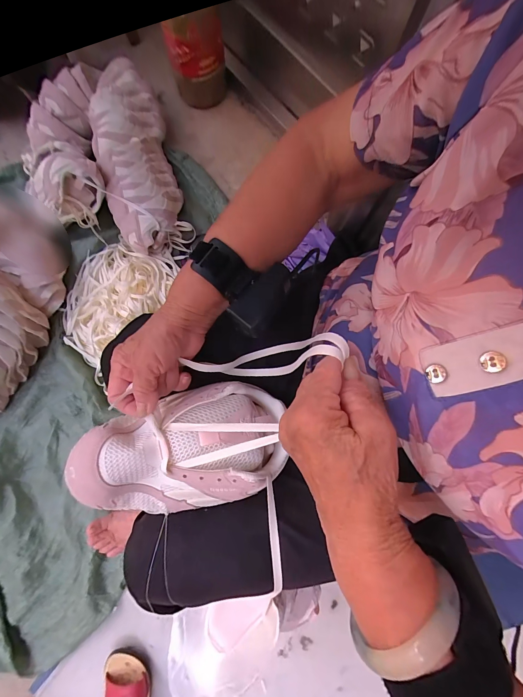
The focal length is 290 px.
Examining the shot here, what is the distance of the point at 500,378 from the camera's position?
17.0 cm

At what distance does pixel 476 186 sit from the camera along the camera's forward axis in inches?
6.56

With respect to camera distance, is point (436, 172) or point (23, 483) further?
point (23, 483)

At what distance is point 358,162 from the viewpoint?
0.234m

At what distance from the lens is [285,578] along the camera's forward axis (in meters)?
0.309

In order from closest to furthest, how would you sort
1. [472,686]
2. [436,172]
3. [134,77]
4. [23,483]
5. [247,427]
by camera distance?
1. [472,686]
2. [436,172]
3. [247,427]
4. [23,483]
5. [134,77]

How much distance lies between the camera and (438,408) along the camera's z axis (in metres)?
0.192

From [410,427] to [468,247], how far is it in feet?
0.436

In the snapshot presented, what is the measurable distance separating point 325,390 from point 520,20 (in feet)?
0.677

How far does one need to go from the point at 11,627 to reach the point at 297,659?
60.3 centimetres

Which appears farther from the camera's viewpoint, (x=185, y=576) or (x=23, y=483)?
(x=23, y=483)

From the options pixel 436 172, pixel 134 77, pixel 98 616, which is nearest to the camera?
pixel 436 172

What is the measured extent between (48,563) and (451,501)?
2.732ft

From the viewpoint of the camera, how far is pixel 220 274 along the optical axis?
0.260m

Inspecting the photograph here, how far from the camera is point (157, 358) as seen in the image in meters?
0.259

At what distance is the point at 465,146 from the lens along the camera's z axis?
167 millimetres

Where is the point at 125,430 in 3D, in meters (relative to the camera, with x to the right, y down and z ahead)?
(-0.140, 0.084, 0.304)

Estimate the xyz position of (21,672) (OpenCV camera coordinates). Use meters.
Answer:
(-0.482, 0.651, 0.590)

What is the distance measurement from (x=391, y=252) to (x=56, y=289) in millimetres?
789

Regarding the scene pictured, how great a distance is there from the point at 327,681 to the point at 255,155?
1295mm

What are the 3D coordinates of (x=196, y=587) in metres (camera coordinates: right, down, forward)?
(-0.067, 0.244, 0.300)

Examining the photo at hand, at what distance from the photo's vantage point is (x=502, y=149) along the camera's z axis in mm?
154

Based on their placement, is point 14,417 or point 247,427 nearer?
point 247,427
